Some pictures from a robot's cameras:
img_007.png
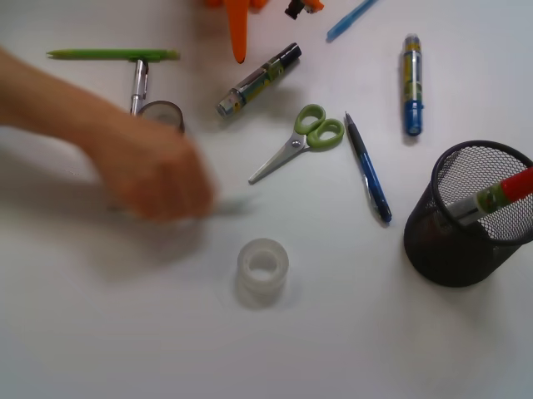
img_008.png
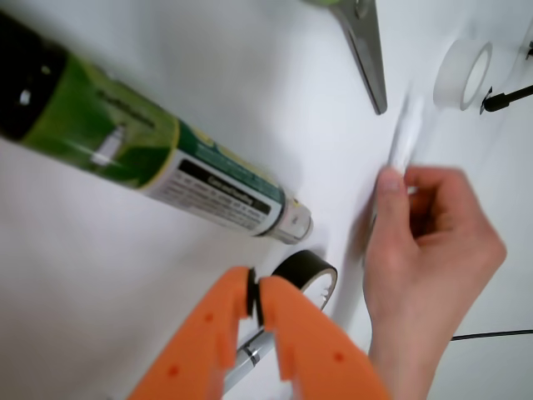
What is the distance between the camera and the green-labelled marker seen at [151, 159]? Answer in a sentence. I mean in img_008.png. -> The distance between the lens and the green-labelled marker seen at [151, 159] is 5.7 cm.
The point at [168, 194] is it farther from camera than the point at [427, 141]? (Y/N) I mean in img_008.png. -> N
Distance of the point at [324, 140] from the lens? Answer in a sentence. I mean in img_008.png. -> Measured from the camera, the point at [324, 140] is 13.1 cm away.
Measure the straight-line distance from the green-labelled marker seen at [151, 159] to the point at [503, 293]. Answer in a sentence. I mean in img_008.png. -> The straight-line distance between the green-labelled marker seen at [151, 159] and the point at [503, 293] is 69.8 cm.
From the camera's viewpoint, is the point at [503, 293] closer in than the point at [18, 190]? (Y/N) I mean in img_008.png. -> N
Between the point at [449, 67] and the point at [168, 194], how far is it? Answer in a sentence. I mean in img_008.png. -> From the point at [168, 194] to the point at [449, 67] it is 20.1 cm.
